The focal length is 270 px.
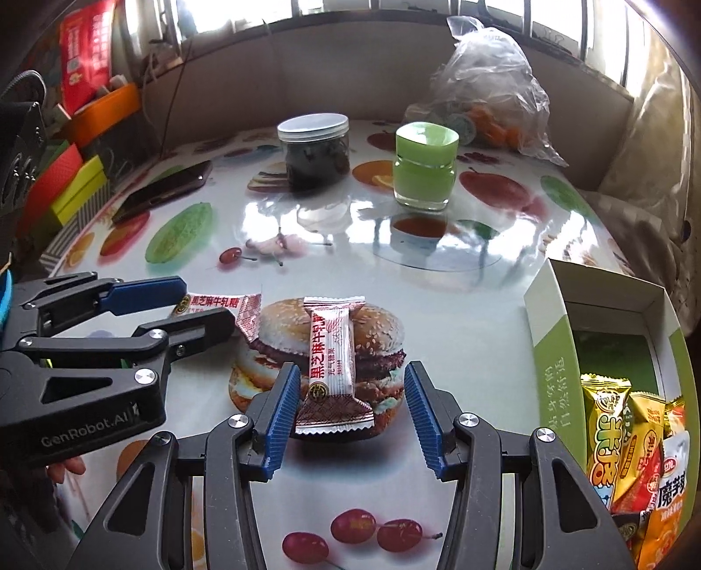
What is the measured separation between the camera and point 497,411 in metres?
0.113

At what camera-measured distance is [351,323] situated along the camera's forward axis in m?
0.133

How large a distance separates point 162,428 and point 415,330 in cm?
15.7

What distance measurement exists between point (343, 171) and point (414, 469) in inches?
10.17

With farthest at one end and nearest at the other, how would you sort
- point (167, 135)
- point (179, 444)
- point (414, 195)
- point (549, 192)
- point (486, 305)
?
point (167, 135) > point (549, 192) > point (414, 195) > point (486, 305) > point (179, 444)

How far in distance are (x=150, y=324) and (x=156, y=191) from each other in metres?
0.305

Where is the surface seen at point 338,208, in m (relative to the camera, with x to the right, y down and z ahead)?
(-0.010, -0.076, 0.221)

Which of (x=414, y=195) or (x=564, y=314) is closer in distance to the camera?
(x=564, y=314)

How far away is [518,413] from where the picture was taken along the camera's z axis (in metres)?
0.110

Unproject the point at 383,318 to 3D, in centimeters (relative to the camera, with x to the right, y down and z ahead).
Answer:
(1.9, 1.2, 15.2)

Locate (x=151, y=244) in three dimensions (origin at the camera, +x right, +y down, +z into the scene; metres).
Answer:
(-0.201, -0.055, 0.217)

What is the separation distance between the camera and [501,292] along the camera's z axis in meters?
0.157

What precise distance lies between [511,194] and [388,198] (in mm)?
137

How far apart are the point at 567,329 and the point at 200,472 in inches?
6.14

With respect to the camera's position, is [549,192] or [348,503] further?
[549,192]

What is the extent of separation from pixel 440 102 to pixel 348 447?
0.407 meters

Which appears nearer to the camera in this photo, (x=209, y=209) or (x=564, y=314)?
(x=564, y=314)

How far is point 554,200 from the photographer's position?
8.93 inches

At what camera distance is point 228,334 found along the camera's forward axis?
129 millimetres

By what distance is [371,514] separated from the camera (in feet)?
0.294

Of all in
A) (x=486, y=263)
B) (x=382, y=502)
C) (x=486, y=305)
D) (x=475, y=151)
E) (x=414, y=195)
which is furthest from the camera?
(x=475, y=151)

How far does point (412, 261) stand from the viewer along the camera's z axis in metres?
0.178

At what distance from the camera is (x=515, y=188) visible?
0.240m
